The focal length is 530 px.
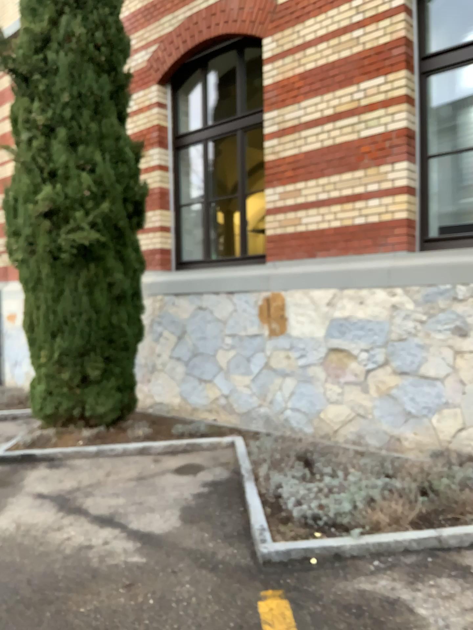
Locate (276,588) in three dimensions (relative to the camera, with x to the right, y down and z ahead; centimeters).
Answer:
(20, 138, 262)

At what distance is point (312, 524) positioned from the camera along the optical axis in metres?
3.14

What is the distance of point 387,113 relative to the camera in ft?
15.4

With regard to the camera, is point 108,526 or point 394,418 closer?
point 108,526

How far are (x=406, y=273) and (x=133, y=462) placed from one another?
2.93 metres

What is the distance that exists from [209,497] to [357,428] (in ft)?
5.34

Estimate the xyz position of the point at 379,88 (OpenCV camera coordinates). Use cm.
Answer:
(128, -195, 474)

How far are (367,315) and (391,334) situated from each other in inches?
11.2

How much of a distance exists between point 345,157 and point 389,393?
2.20 meters

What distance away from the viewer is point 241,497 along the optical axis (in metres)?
3.85

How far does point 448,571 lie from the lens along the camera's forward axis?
8.80 ft

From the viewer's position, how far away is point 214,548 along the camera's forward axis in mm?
3076

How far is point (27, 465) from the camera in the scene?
492 centimetres

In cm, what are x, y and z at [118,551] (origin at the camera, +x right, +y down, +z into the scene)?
(-68, 142, 311)

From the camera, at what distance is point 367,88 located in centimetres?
483

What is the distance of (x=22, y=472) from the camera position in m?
4.69

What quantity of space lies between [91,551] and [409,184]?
12.1 feet

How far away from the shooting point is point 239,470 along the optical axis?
4375mm

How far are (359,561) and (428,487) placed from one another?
792 millimetres
